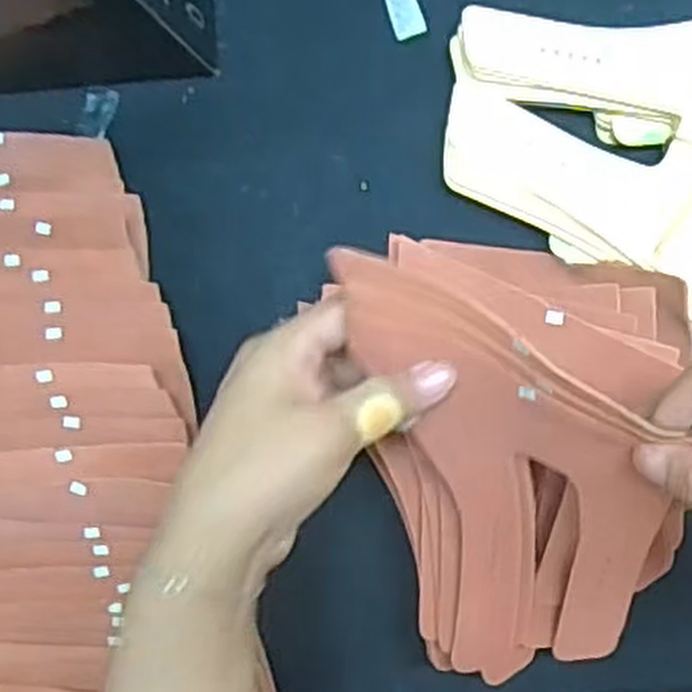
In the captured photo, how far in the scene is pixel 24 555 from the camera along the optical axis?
493 millimetres

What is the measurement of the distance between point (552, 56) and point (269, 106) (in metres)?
0.153

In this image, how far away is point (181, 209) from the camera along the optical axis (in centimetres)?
51.1

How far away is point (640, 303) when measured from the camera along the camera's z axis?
0.417 metres

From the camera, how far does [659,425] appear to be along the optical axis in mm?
310

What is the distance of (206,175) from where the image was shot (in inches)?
20.16

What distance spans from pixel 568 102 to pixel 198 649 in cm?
31.2

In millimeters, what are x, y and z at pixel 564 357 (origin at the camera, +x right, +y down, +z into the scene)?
(104, 5, 414)

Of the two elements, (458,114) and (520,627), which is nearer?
(520,627)

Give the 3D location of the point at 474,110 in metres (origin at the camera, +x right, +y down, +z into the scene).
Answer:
(0.068, -0.117, 0.468)

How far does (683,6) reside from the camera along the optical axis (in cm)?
46.0

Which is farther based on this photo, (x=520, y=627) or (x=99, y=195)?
(x=99, y=195)

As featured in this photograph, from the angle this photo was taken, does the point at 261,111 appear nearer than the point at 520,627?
No

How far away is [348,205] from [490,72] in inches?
3.95

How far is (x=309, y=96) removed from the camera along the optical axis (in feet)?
1.673

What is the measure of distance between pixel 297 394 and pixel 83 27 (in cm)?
27.7

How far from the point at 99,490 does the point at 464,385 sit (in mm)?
225

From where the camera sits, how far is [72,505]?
49.3 cm

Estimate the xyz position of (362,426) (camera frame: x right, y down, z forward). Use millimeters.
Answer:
(8, 31, 344)

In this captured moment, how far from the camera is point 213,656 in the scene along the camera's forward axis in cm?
32.5

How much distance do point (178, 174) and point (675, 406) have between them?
309 millimetres
